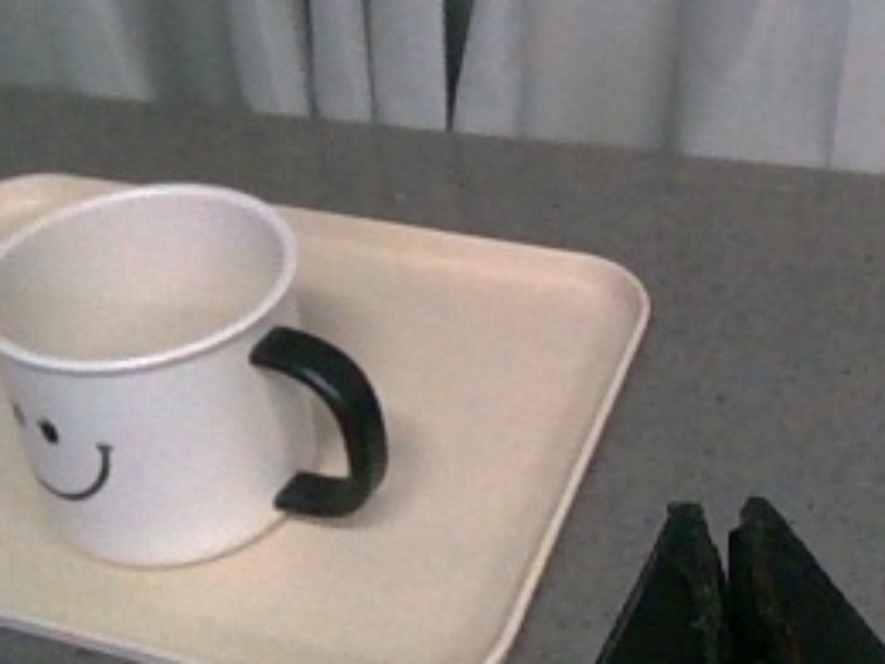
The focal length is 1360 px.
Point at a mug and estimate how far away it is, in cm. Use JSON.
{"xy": [161, 376], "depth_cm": 36.9}
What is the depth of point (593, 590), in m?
0.413
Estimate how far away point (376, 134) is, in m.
0.671
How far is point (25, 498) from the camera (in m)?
0.446
